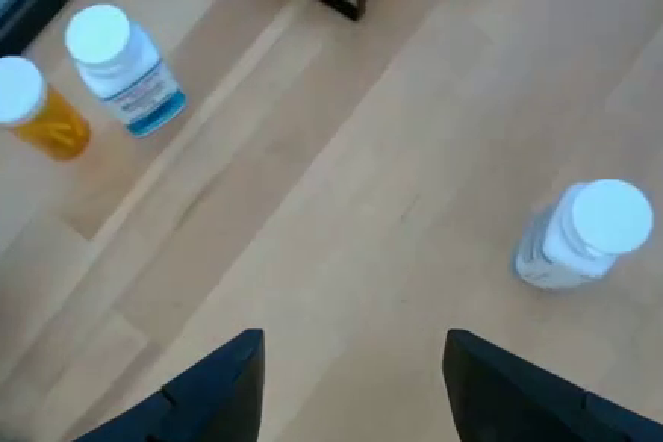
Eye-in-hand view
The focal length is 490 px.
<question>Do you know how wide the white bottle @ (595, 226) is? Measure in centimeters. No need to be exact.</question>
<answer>4 cm.</answer>
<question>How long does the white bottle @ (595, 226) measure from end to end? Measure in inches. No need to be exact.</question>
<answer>3 in.</answer>
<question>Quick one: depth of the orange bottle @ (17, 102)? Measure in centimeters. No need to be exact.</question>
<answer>30 cm.</answer>
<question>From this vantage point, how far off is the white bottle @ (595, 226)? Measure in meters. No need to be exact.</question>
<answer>0.24 m.</answer>
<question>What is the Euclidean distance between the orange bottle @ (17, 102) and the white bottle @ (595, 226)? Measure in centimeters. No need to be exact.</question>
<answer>34 cm.</answer>
